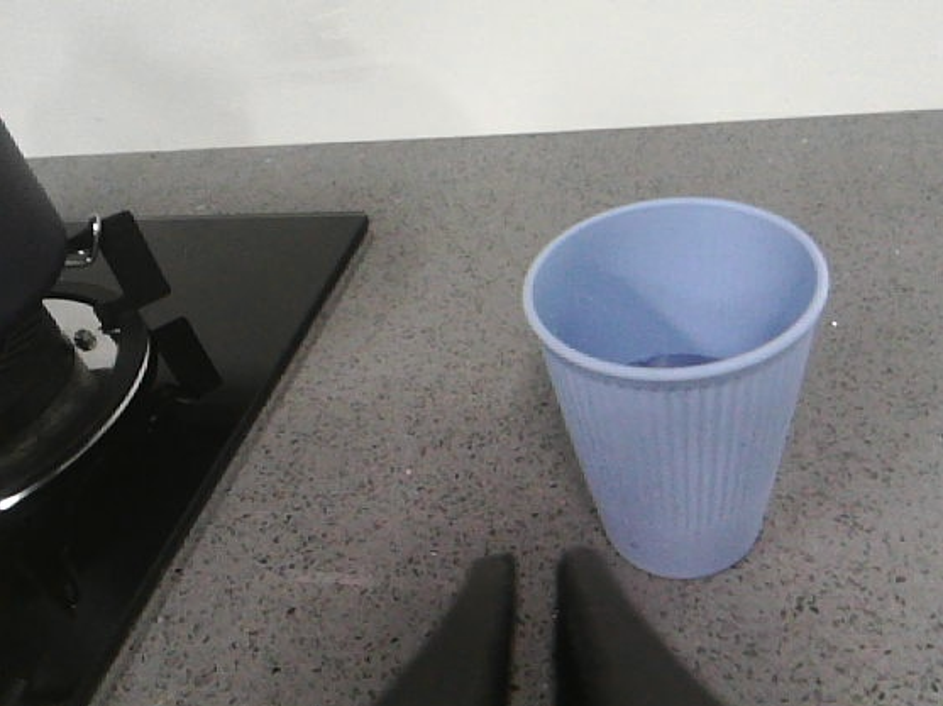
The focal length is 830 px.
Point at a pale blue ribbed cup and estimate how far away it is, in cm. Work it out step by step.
Location: (686, 278)
Edge pixels: (607, 532), (701, 198)
Span in the image = √((701 - 607)² + (532 - 198)²) = 347 px
Actual span ≈ 11.2 cm
Depth = focal length · actual span / span in the image = 830 · 11.2 / 347 = 26.8 cm
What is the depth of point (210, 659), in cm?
28.7
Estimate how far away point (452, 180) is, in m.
0.511
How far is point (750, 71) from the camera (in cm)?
49.4
